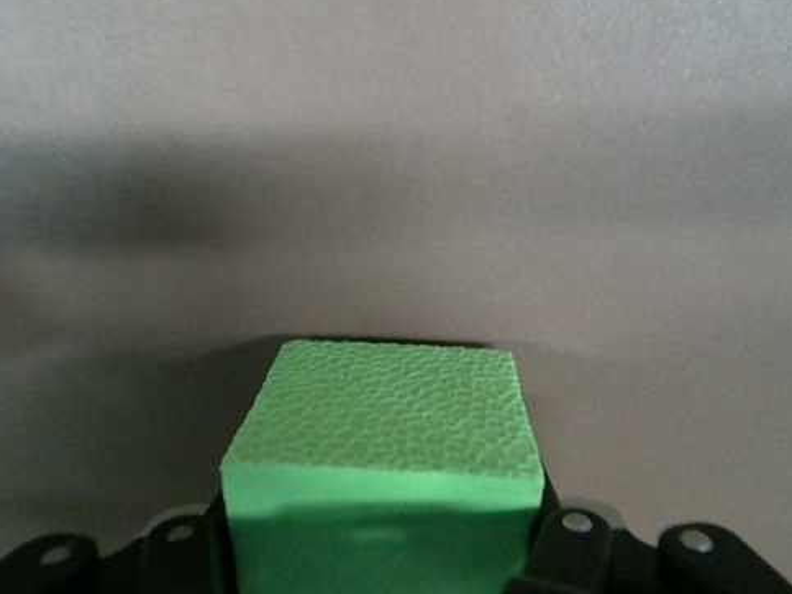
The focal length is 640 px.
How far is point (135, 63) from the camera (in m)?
0.161
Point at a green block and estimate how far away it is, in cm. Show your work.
Position in the image: (384, 465)
Endpoints: (222, 480), (543, 480)
Size in pixels = 543 - 222 = 321 px
Actual size: about 5.7 cm
Distance = focal length * actual size / size in pixels = 640 * 5.7 / 321 = 11.4 cm
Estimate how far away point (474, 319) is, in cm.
17.6
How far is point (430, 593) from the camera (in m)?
0.118
